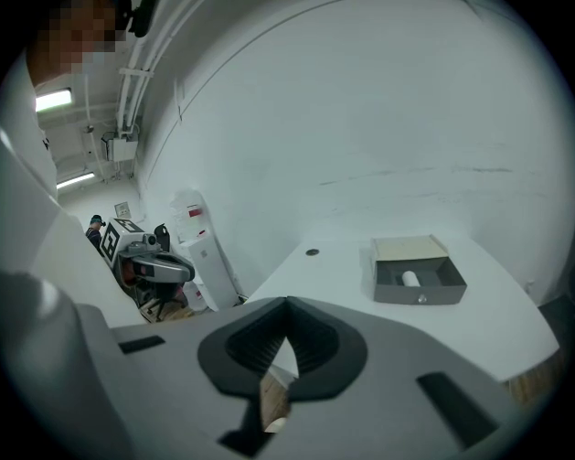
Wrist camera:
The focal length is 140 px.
> In terms of depth, which comes first from the camera: pixel [251, 285] or the cylinder @ [410, 280]? Tell me briefly.
The cylinder @ [410, 280].
> Roughly how far is the cylinder @ [410, 280] from pixel [213, 287] in the actual scene? Tell me briefly.
1.323 m
> Pixel [310, 111] further away than pixel [267, 204]? (yes/no)
no
> How far is pixel [267, 204] away from pixel [251, 285]? Tell me briefly.
Around 0.758 m.
> From the camera's point of view, is pixel [349, 165] more than 0.41 m away? (yes/no)
yes
> I want to know how far pixel [304, 136] is from the camera. Tell me briefly.
It's about 0.552 m away.
> How much distance separates the camera from pixel [213, 287]? Tell me briefly.
About 1.085 m.
> What is the distance between the camera and pixel [251, 259]? Tell me briefly.
The camera is 1.001 m from pixel [251, 259].
